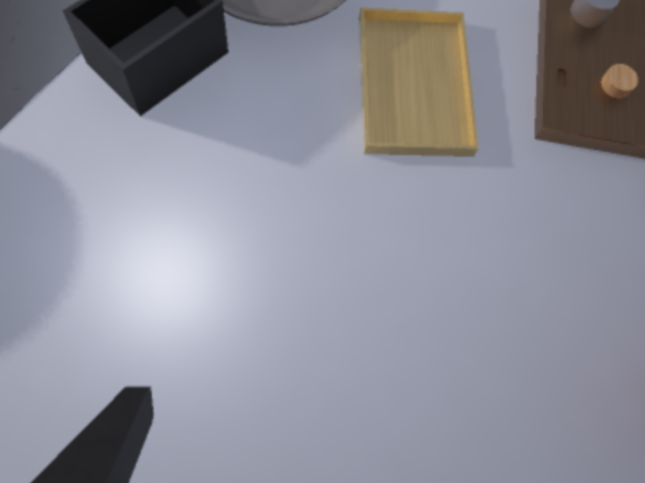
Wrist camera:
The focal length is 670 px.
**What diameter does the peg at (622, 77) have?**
20 mm

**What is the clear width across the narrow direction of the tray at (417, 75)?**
64 mm

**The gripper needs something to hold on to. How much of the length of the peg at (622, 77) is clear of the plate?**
9 mm

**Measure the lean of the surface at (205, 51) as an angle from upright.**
0°

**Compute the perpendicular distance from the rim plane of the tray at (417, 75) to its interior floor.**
9 mm

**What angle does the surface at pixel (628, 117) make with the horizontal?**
0°

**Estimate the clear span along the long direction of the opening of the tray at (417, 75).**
97 mm

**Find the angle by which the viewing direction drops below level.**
70°

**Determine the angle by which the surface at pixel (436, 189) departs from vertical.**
90°

